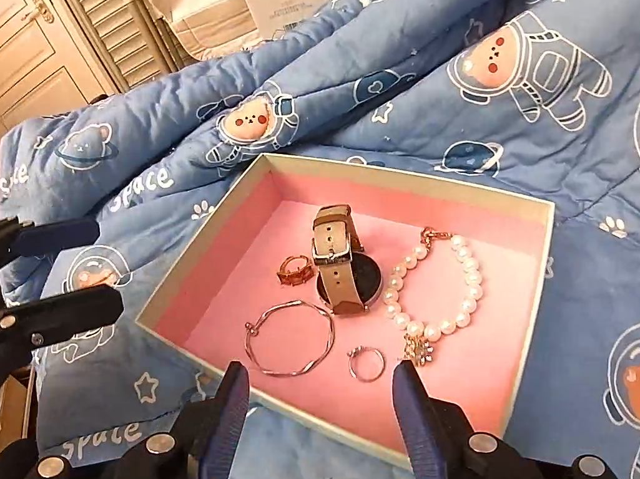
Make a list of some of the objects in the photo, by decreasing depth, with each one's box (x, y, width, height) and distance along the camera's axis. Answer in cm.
- pink open box: [137, 155, 417, 307], 26.9 cm
- rose gold ring: [277, 255, 38, 31], 25.2 cm
- white pearl bracelet: [382, 228, 102, 137], 20.7 cm
- wrist watch: [312, 204, 55, 112], 19.3 cm

